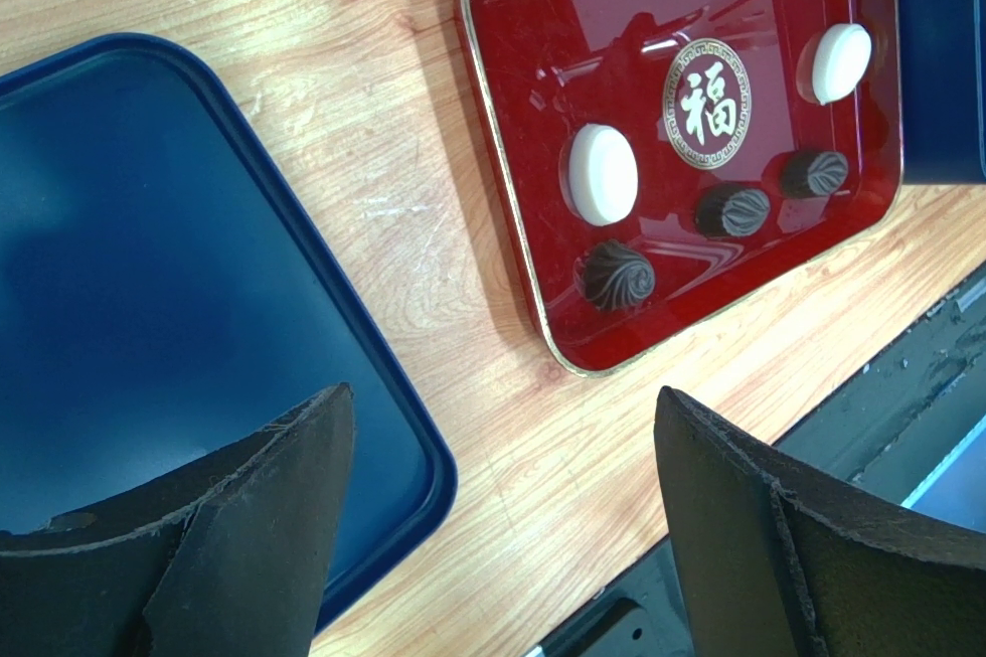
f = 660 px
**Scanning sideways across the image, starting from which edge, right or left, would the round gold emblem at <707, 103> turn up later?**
left

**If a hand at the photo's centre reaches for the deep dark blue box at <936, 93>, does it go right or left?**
right

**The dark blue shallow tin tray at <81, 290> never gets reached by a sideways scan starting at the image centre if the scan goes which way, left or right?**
right

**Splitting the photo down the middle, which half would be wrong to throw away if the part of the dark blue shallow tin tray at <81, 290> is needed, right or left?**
left

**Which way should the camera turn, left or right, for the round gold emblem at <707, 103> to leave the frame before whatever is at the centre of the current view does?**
left

